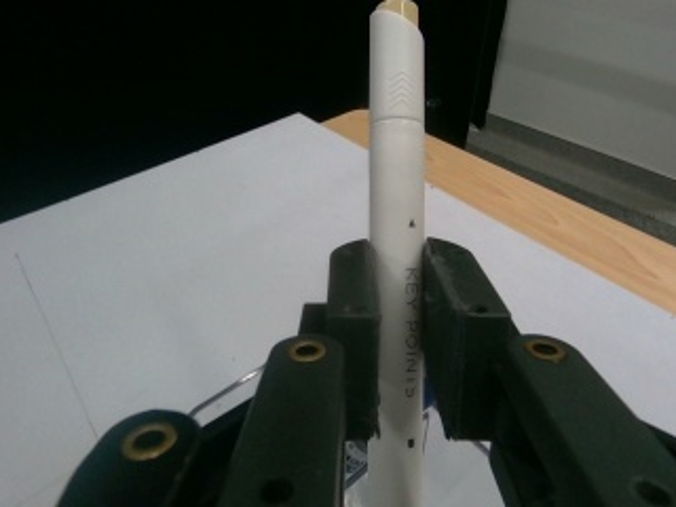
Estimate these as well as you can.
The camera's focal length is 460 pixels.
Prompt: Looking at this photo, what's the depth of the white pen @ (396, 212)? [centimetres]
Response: Roughly 9.2 cm.

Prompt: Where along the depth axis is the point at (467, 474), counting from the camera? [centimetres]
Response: Around 21.4 cm.

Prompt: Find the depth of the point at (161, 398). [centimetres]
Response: Somewhere near 25.4 cm.

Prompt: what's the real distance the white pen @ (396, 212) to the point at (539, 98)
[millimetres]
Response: About 1711 mm.

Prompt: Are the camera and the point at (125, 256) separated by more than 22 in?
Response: No.

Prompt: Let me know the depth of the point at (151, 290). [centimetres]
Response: Looks like 31.6 cm.

